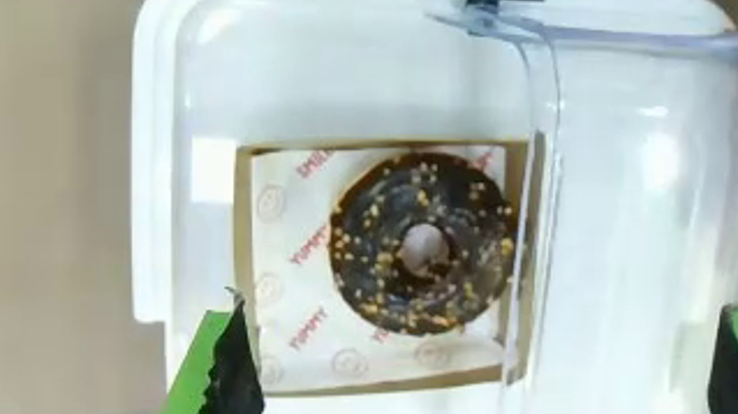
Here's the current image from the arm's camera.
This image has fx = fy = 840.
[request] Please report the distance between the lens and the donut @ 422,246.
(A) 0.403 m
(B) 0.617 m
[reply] A
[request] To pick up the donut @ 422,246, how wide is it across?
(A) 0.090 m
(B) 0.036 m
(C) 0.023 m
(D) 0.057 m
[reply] A
